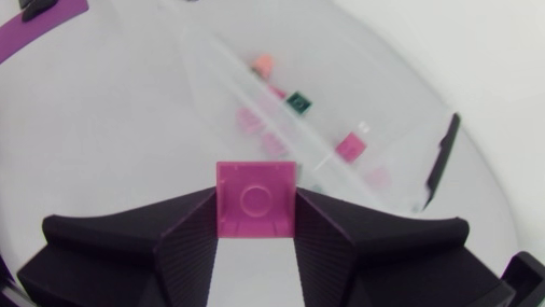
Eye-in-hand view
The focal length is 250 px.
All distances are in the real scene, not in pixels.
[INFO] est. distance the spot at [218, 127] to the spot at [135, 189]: 0.137 m
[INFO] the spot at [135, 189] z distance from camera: 0.267 m
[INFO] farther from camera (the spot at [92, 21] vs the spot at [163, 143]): the spot at [92, 21]
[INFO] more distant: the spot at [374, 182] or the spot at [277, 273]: the spot at [374, 182]
